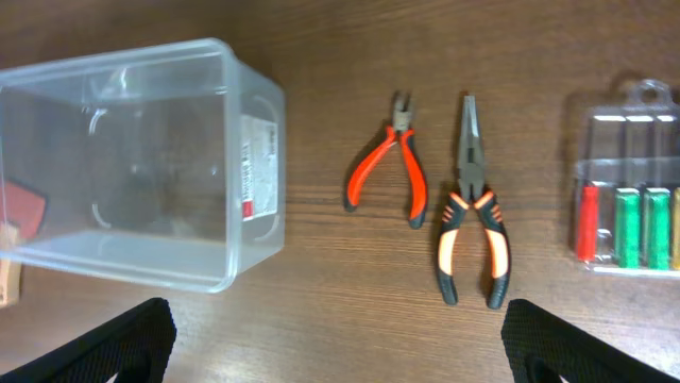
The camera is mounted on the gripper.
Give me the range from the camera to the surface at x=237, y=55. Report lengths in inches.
about 14.0 in
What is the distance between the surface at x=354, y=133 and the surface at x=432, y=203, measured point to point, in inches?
about 3.7 in
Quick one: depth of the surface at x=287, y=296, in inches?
about 13.7 in
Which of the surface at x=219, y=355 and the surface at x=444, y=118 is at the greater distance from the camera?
the surface at x=219, y=355
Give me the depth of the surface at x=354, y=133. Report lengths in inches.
about 12.4 in
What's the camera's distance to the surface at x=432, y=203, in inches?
about 11.5 in
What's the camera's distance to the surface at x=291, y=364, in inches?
about 13.7 in
